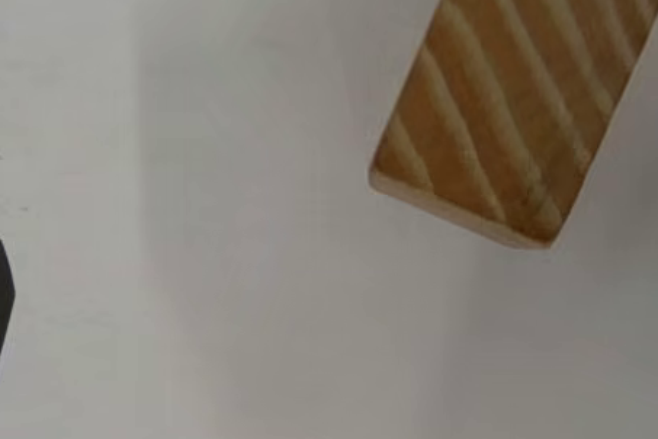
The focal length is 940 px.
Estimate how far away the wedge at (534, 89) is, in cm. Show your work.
Real size ~ 2.5 cm
Endpoints: (422, 41), (610, 122)
Apparent size = sqrt((610 - 422)**2 + (122 - 41)**2) = 205 px
Depth = focal length * real size / apparent size = 940 * 2.5 / 205 = 11.5 cm
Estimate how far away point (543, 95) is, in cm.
11.6
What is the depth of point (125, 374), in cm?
21.8
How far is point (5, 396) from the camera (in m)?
0.243
